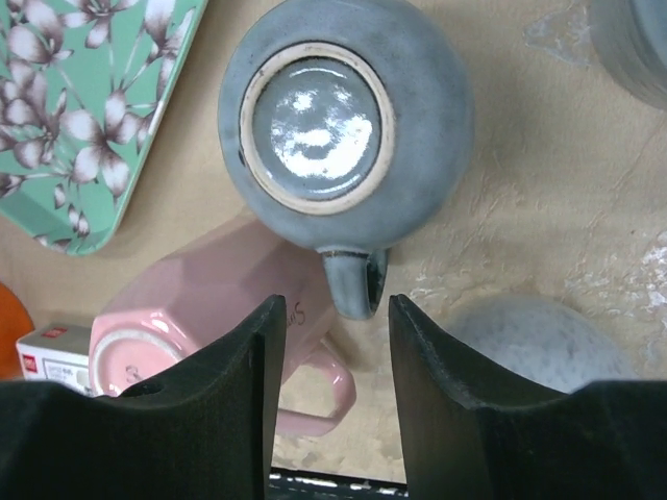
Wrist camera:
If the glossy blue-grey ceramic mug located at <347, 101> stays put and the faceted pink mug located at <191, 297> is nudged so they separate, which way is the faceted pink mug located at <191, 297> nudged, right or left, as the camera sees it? Left.
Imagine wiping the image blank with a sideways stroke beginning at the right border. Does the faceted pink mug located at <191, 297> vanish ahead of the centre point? No.
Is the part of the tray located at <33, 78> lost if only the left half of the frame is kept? No.
